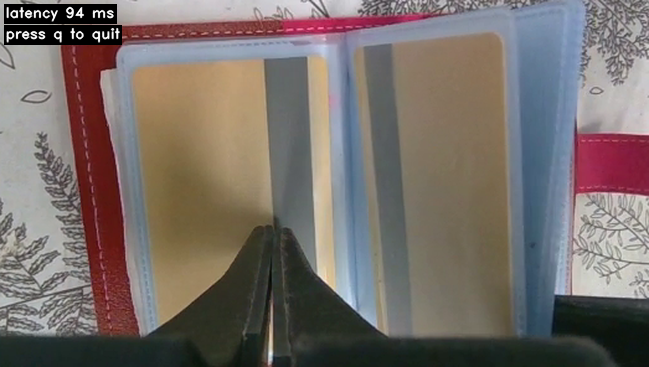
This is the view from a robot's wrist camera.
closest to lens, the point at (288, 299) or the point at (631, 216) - the point at (288, 299)
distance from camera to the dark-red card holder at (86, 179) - 0.136 m
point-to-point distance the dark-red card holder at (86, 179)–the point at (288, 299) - 0.074 m
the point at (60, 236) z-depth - 0.137 m
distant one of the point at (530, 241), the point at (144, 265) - the point at (144, 265)
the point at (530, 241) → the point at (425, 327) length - 0.045 m
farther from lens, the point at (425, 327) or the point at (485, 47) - the point at (425, 327)
